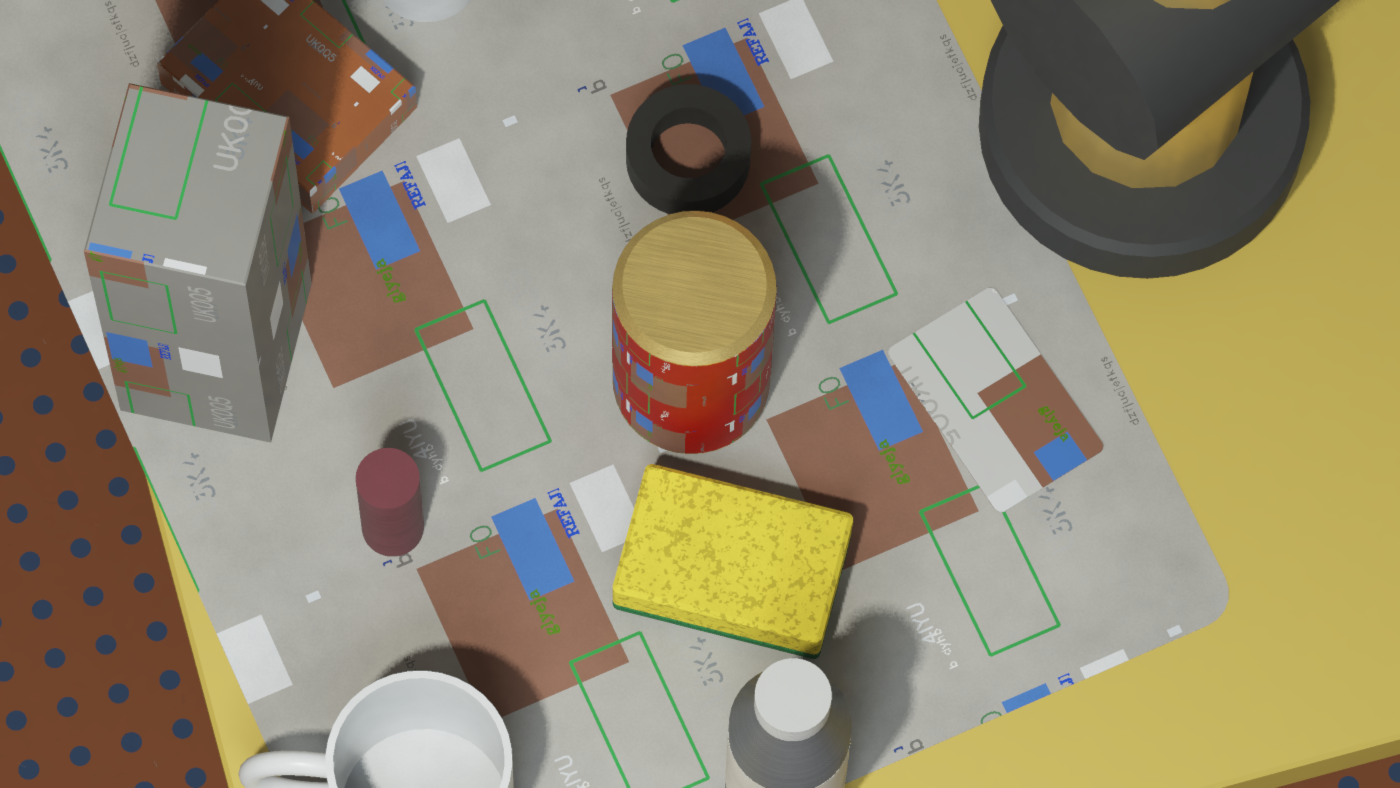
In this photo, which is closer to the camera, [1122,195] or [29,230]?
[1122,195]

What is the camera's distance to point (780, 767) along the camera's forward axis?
8.279 feet

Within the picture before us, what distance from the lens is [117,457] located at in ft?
11.453

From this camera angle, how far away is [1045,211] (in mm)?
2675

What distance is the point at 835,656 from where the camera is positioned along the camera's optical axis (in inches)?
104.22

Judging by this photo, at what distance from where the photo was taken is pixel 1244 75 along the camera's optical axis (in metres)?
2.539

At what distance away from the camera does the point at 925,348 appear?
8.825 feet

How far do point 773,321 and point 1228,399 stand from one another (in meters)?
0.217

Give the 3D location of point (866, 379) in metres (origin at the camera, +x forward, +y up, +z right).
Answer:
(2.686, 0.006, 0.070)

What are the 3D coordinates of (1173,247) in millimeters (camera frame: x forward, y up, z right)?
(2671, 61, 198)

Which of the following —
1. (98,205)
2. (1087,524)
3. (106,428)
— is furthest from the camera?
(106,428)

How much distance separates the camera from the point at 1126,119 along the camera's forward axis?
2.538 meters

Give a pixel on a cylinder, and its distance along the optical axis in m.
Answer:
(390, 502), 2.597 m

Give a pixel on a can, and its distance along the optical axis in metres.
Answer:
(692, 331), 2.563 metres

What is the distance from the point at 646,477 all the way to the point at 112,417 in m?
0.906

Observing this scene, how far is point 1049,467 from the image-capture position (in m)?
2.674

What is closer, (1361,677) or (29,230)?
(1361,677)

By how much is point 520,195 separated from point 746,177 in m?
0.096

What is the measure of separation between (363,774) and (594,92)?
0.316 meters
